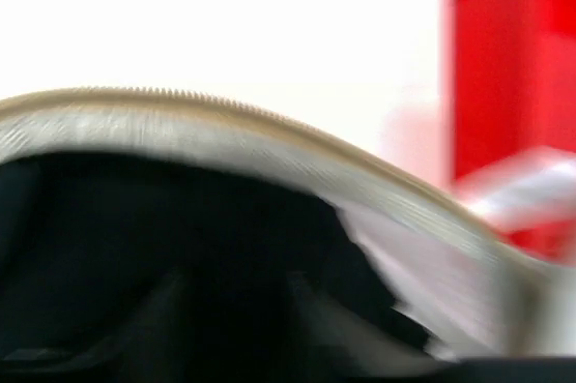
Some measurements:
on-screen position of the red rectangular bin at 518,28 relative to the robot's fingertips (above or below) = above
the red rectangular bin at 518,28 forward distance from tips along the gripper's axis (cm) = 19.7
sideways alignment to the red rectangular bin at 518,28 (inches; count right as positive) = 7.2
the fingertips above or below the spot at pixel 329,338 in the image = above
